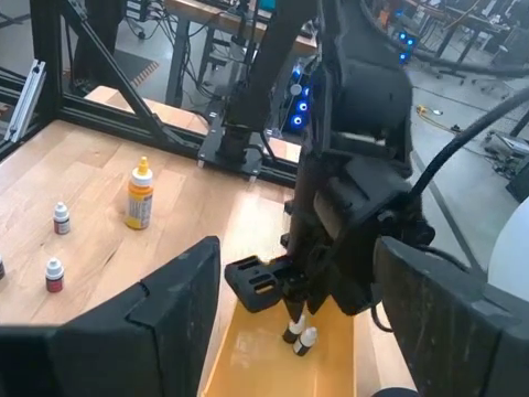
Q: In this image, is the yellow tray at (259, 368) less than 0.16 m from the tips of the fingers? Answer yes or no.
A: no
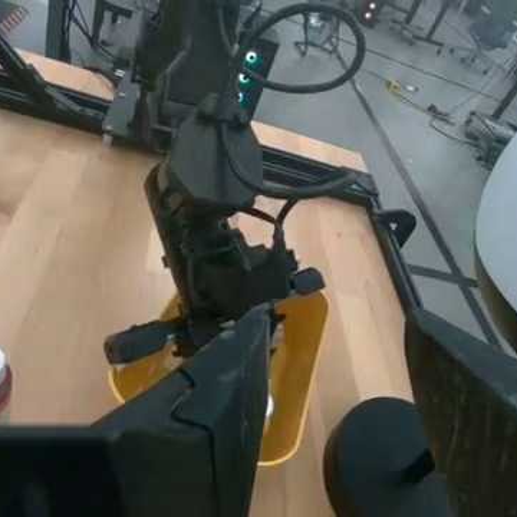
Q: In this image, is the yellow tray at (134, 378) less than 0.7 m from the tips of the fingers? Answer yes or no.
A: yes
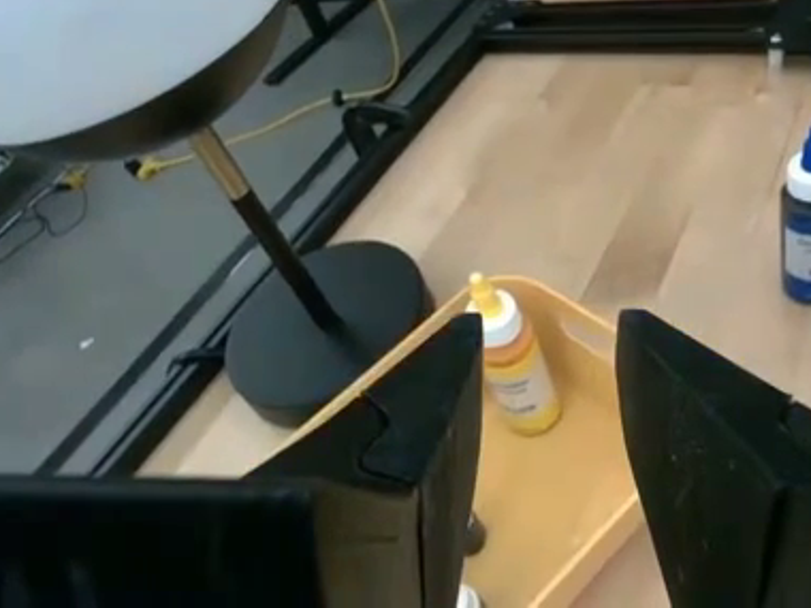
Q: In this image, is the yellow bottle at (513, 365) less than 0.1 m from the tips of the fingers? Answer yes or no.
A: no
